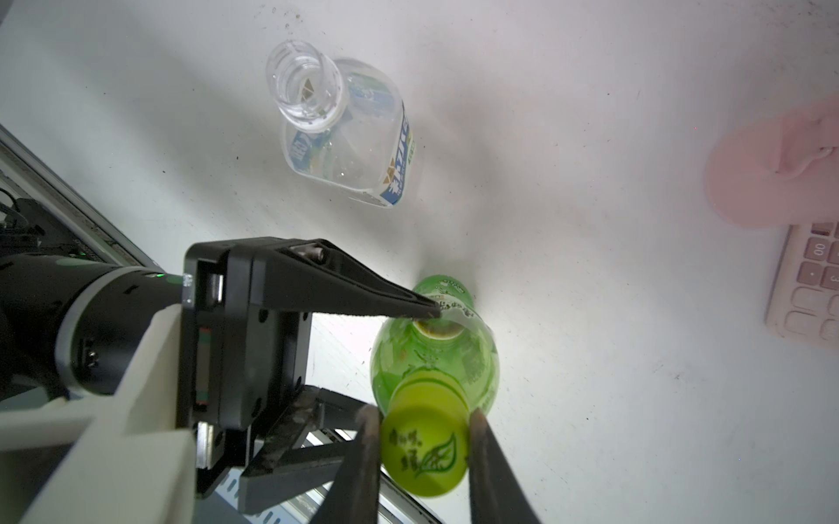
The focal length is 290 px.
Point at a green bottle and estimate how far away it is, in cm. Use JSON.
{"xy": [435, 359], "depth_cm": 13.0}
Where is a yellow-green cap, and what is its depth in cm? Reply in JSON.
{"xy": [426, 421], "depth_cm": 8.9}
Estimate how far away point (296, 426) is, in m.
0.149
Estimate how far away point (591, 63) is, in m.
0.289
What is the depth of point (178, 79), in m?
0.327
